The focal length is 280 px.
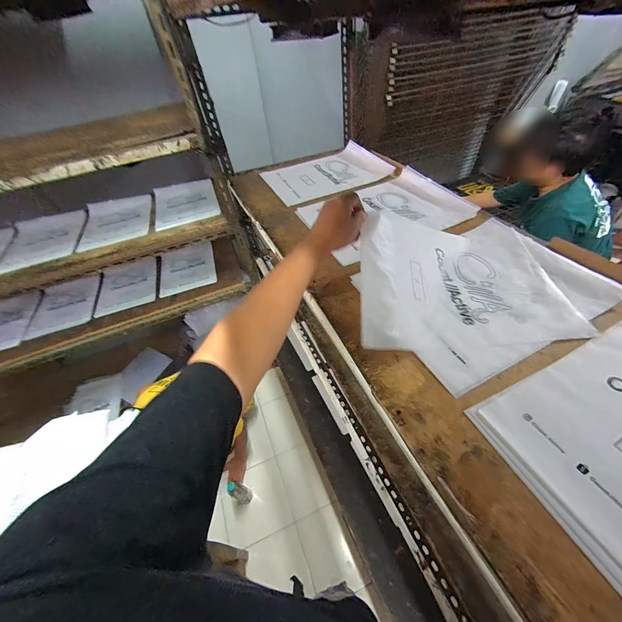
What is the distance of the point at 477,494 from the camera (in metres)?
0.300

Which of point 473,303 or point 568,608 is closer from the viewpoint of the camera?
point 568,608

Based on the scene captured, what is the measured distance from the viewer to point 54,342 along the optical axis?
1165mm

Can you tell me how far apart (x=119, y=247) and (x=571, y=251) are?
137.6 centimetres

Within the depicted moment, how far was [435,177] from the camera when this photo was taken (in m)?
2.356

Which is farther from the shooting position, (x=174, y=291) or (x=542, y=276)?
(x=174, y=291)

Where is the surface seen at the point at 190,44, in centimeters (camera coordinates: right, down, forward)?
(-33.9, -75.0, 78.2)

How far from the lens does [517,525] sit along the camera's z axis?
0.282 m

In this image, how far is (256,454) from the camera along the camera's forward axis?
150.4 centimetres

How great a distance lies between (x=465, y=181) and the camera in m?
2.322

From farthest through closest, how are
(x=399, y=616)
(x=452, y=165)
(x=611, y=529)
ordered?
1. (x=452, y=165)
2. (x=399, y=616)
3. (x=611, y=529)

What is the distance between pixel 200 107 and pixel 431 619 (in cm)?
160.4

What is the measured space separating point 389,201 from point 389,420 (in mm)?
604

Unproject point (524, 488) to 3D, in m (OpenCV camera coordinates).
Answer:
(0.231, 0.193, 0.300)

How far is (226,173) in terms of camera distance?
1034 millimetres

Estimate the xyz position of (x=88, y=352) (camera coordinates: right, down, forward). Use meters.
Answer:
(-1.046, 0.196, 1.304)

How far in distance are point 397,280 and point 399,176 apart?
0.510 meters

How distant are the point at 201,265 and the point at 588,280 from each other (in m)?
1.526

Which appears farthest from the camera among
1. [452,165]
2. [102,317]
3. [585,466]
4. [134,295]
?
[452,165]

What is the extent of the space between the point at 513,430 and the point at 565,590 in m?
0.140

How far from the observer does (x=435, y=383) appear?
38.9 cm

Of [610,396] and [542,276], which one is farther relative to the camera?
[542,276]

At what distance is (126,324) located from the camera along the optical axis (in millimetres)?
1279
